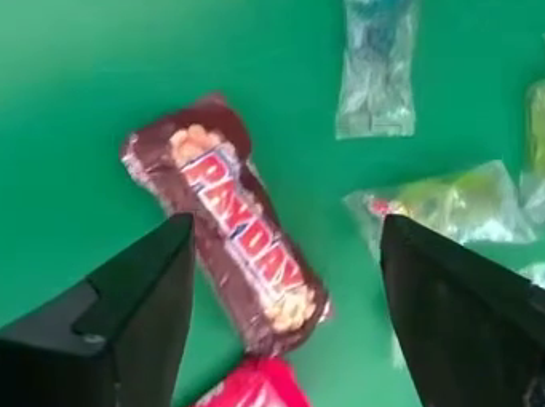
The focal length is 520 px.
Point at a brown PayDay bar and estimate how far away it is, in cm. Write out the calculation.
Pixel: (186, 154)
Edges: (167, 116), (303, 342)
Size in the image = √((303 − 167)² + (342 − 116)²) = 264 px
Real size ≈ 9.2 cm
Depth = focal length × real size ÷ size in the image = 520 × 9.2 ÷ 264 = 18.1 cm
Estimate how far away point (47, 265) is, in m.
0.173
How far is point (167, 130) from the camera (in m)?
0.172
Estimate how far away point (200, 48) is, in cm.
18.1
